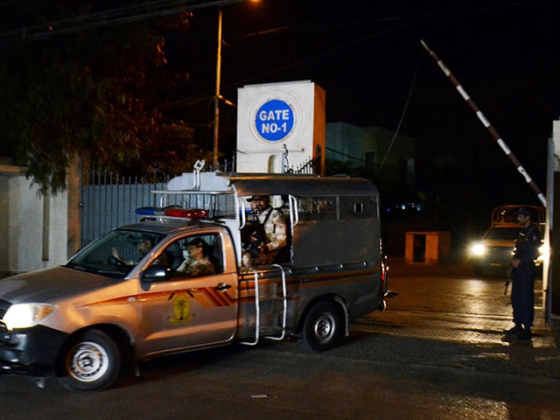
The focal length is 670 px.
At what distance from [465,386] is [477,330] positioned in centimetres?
324

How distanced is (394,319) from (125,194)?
542cm

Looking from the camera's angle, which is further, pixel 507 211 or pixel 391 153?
pixel 391 153

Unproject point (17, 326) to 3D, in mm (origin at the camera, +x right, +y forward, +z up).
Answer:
(-2461, 6318, -1097)

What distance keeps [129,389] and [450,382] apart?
3.46m

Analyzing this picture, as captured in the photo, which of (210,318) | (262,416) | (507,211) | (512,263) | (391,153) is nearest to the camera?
(262,416)

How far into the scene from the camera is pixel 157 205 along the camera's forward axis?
12.4 metres

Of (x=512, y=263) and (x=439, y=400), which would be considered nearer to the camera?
(x=439, y=400)

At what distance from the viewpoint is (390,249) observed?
28.9 m

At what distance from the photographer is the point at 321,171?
12653 millimetres

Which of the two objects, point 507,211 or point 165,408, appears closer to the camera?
point 165,408

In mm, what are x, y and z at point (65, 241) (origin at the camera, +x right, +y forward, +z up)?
(-4372, 13689, -632)

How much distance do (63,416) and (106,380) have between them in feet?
2.53

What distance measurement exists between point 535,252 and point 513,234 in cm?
969

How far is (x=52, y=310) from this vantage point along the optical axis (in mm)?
6380

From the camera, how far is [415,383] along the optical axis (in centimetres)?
736

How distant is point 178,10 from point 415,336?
611 cm

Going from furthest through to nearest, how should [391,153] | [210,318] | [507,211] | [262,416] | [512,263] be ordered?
[391,153]
[507,211]
[512,263]
[210,318]
[262,416]

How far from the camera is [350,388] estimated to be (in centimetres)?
711

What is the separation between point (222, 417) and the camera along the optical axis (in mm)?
5967

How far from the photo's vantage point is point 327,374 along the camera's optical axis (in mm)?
7685

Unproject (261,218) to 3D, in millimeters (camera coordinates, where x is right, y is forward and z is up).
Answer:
(-239, 8532, -106)

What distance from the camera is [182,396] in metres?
6.62
